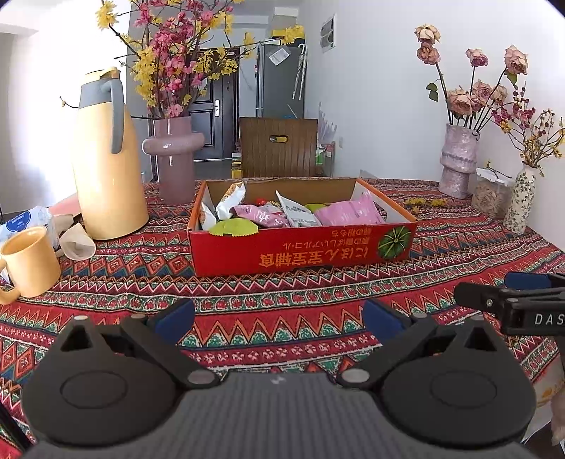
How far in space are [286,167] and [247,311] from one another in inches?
43.71

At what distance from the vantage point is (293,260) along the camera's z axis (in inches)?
13.51

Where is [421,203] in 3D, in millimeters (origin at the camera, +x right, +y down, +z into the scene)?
(371, -82, 616)

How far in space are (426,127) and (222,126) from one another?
159.49 inches

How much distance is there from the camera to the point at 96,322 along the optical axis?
23.9 cm

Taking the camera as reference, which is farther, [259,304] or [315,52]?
[315,52]

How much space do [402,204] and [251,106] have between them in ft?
13.72

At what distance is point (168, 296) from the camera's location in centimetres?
29.6

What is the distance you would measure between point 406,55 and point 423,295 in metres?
1.31

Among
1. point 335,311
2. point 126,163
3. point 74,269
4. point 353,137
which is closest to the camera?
point 335,311

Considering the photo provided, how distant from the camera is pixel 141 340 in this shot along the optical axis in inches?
2.81

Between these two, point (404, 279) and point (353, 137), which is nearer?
point (404, 279)

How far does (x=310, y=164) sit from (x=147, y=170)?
2521mm

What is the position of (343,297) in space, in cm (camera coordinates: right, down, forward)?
(7.8, 7.6, 31.0)

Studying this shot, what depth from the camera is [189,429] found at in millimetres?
39

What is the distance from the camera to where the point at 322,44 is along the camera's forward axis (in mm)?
2029

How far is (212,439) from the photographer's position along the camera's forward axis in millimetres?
37

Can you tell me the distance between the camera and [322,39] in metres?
2.00

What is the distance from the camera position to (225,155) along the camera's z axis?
15.043ft

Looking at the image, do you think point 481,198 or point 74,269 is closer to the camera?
point 74,269

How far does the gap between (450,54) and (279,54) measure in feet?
7.96

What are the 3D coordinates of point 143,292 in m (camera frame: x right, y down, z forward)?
(-0.174, 0.072, 0.300)

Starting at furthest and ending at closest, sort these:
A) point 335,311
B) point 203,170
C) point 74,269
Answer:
point 203,170, point 74,269, point 335,311
